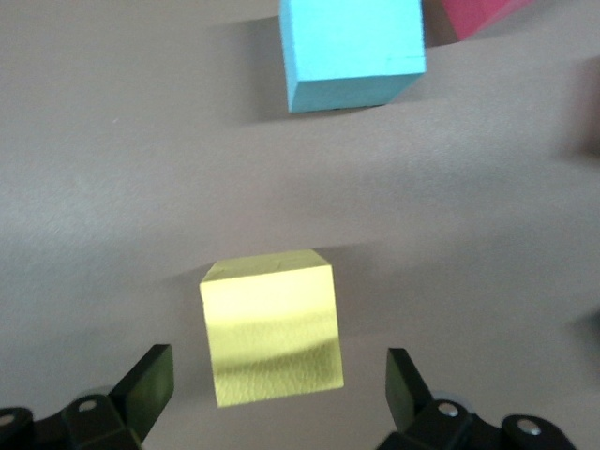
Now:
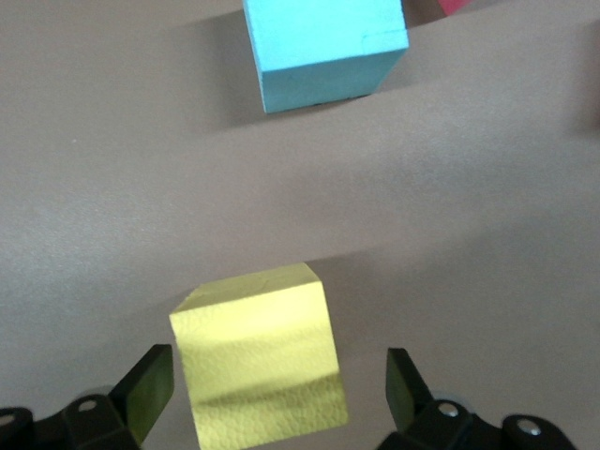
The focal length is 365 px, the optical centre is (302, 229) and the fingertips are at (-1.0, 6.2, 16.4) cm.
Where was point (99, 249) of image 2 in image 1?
[129, 221]
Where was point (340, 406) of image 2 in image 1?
[337, 371]
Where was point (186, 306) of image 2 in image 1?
[210, 277]
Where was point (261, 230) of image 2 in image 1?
[275, 216]
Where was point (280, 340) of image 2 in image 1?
[291, 312]
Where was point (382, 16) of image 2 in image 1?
[406, 43]
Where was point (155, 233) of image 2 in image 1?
[181, 211]
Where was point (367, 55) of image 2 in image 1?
[389, 76]
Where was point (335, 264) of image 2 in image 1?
[338, 253]
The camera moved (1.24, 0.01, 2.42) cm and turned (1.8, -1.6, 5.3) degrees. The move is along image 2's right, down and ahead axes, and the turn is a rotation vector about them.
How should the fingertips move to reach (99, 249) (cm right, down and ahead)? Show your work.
Same point in image 1: (129, 221)
Lens distortion: small
Without the rotation = (129, 221) rotated by (-1.8, 1.6, -5.3) degrees = (142, 248)
Parallax in x = 142 − 99 = 43 px
Pixels from centre = 142 − 302 = -160 px
Depth = (focal length × move right − pixels from centre × move ahead) ÷ parallax = (365 × 1.24 − (-160) × 2.42) ÷ 43 = (452.6 − (-387.2)) ÷ 43 = 839.8 ÷ 43 = 19.5 cm
Right of the camera ≈ -11.0 cm
Down from the camera ≈ 1.1 cm
From the fingertips = (right, down, depth) − fingertips = (-11.0, 1.1, 19.5) − (-1.0, 6.2, 16.4) = (-10.0, -5.1, 3.1) cm
Is that point where the fingertips would close? no
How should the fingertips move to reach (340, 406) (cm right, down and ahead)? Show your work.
Same point in image 1: (337, 371)
Lens distortion: small
Without the rotation = (337, 371) rotated by (-1.8, 1.6, -5.3) degrees = (362, 380)
Parallax in y = 380 − 406 = -26 px
Pixels from centre = 380 − 229 = 151 px
Depth = (focal length × move down − pixels from centre × move ahead) ÷ parallax = (365 × 0.01 − 151 × 2.42) ÷ (-26) = (3.65 − 365.42) ÷ (-26) = -361.77 ÷ (-26) = 13.9 cm
Right of the camera = (x − centre x) × depth ÷ focal length = (340 − 302) × 13.9 ÷ 365 = 1.4 cm
Down from the camera = (y − centre y) × depth ÷ focal length = (406 − 229) × 13.9 ÷ 365 = 6.7 cm
From the fingertips = (right, down, depth) − fingertips = (1.4, 6.7, 13.9) − (-1.0, 6.2, 16.4) = (2.4, 0.5, -2.5) cm
Is that point where the fingertips would close? maybe
